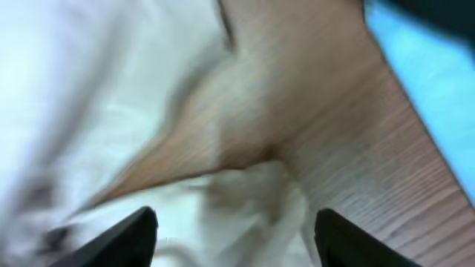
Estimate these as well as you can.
- end effector centering move for the cloth located at (429, 55) (cm): 12.0 right, 5.3 up
- the cloth located at (429, 55) depth value (cm): 14.8
